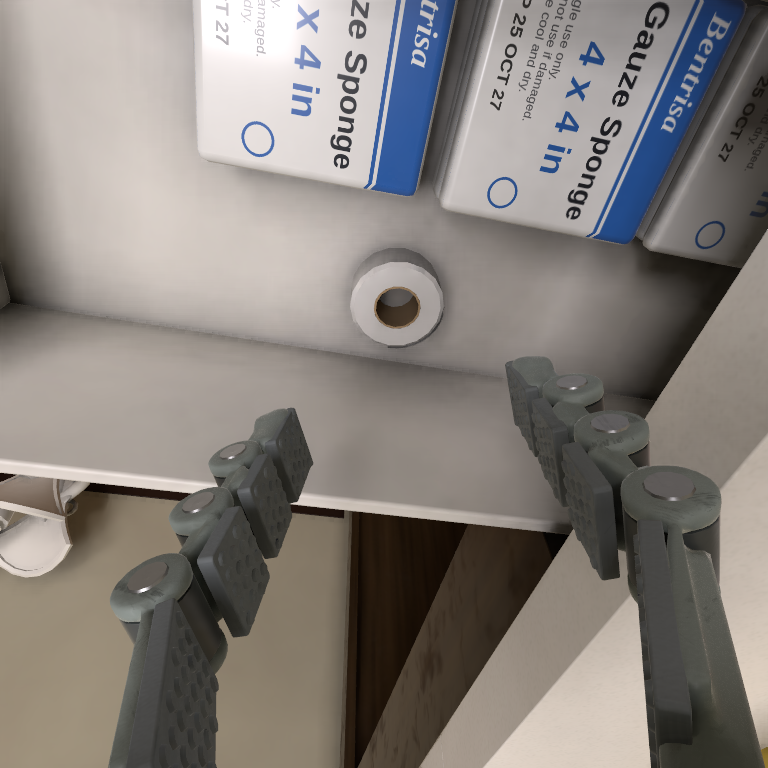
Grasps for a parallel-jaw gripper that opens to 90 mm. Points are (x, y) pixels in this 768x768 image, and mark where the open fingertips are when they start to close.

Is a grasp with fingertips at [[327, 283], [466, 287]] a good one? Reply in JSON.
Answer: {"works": true}

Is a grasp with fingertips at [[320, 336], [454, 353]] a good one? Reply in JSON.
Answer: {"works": false, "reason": "slips"}

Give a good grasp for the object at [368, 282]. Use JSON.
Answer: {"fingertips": [[323, 289], [466, 305]]}

